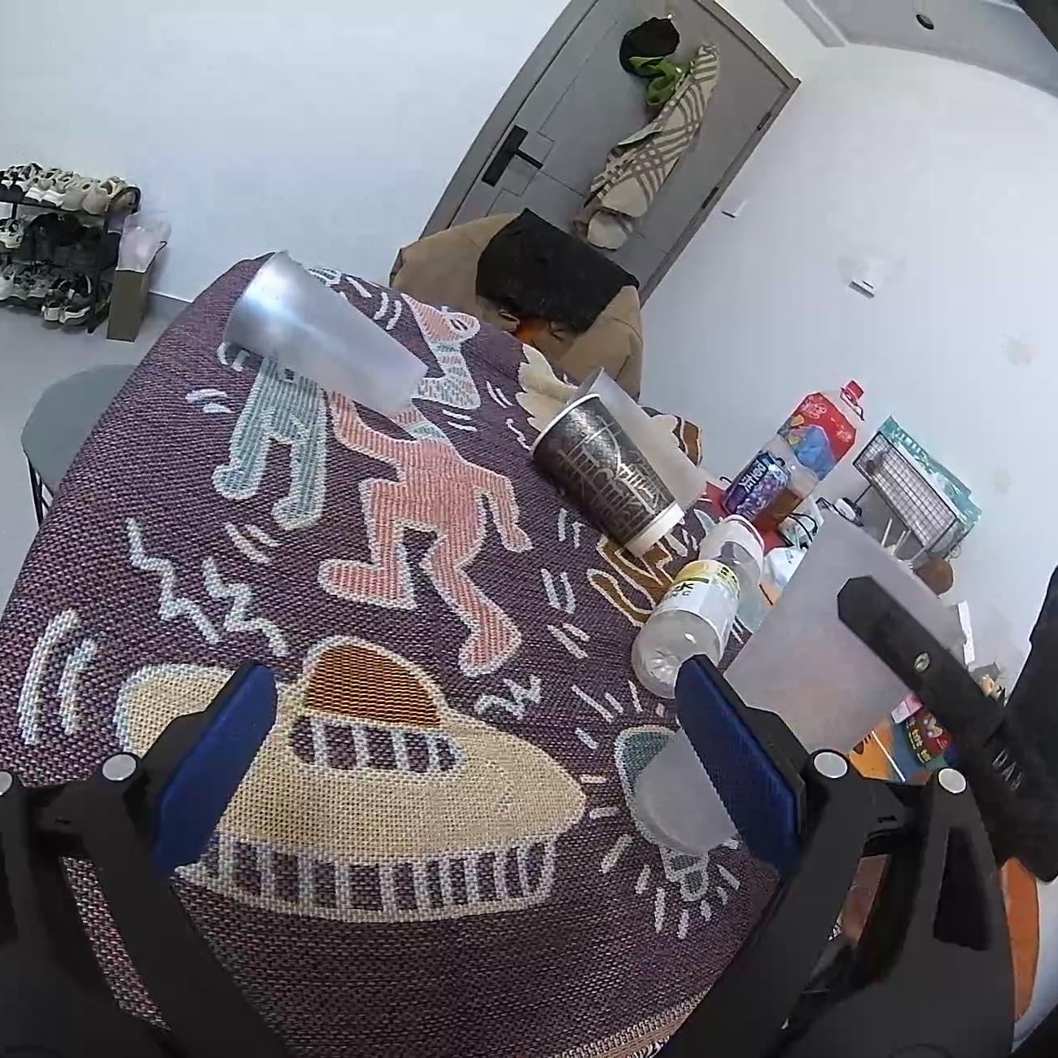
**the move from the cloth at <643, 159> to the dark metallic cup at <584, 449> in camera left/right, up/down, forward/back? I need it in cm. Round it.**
47 to the left / 115 down / 86 back

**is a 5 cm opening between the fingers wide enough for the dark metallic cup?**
No

